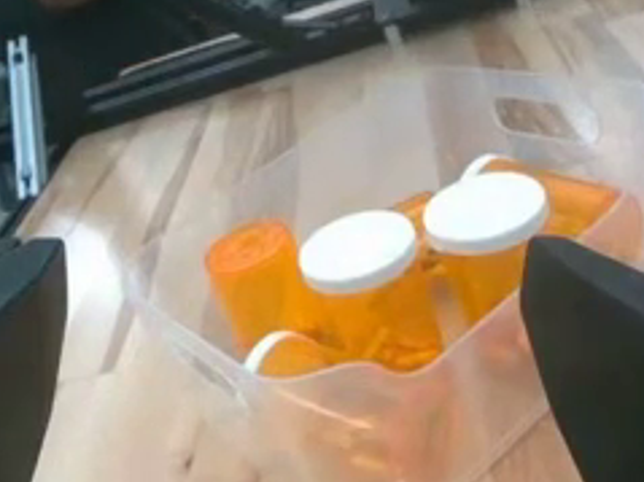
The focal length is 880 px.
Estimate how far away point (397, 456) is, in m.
0.284
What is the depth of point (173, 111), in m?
0.789
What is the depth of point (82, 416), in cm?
42.3
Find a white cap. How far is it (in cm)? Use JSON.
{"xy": [357, 251], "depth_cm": 31.9}
